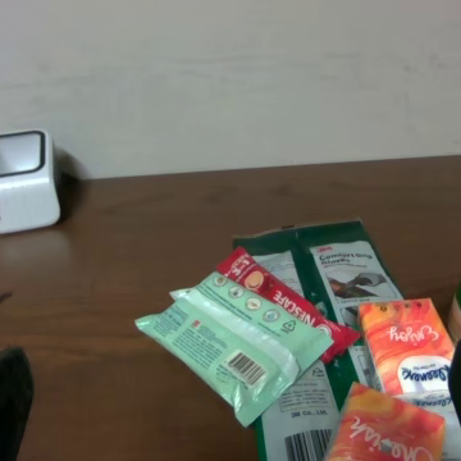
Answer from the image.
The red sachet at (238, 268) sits 287 mm from the gripper's fingertips.
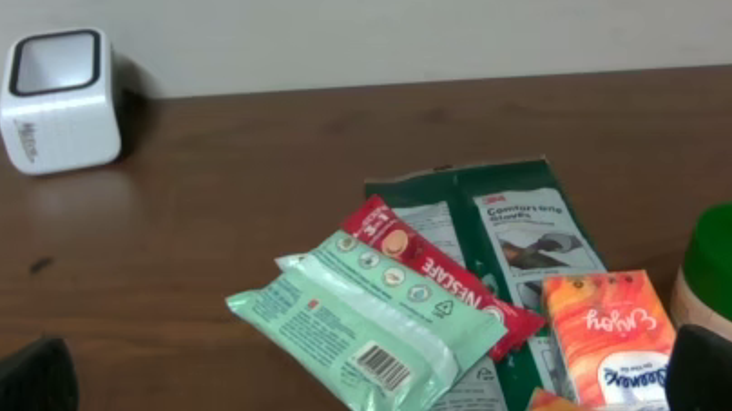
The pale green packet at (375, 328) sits 204 mm from the gripper's fingertips.
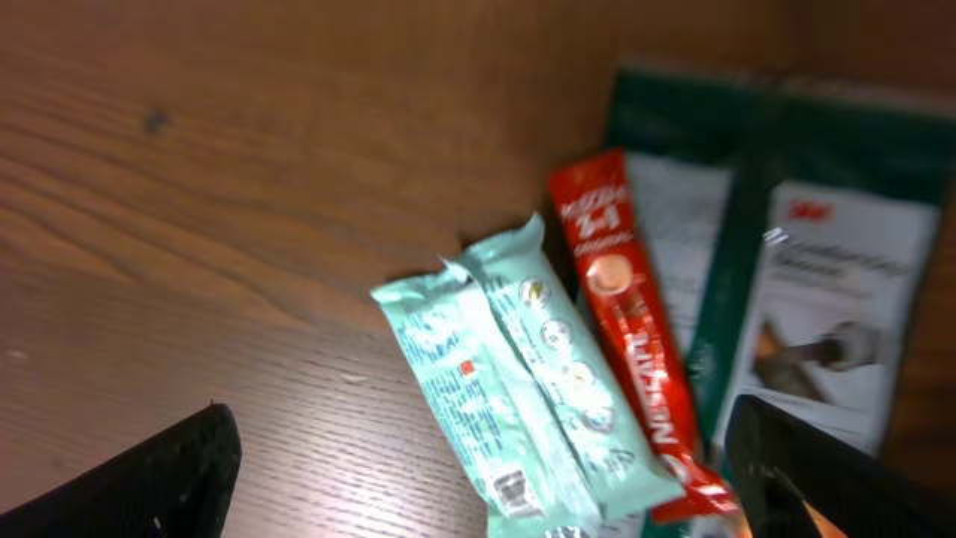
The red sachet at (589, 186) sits 140 mm from the gripper's fingertips.
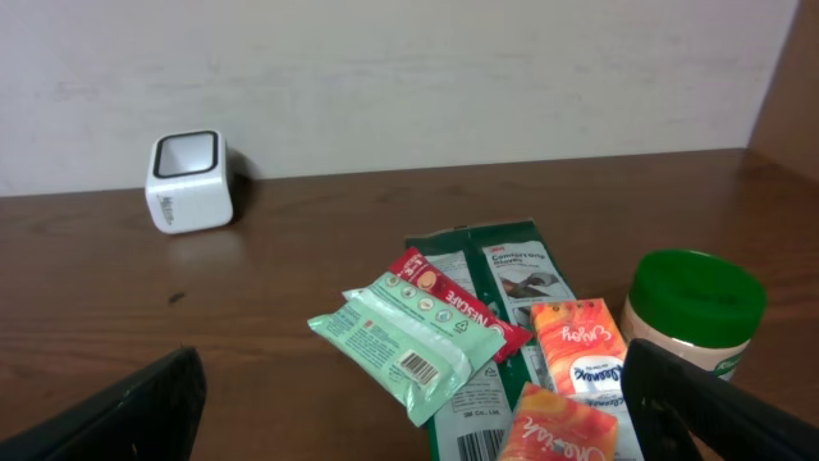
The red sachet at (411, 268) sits 287 mm from the gripper's fingertips.
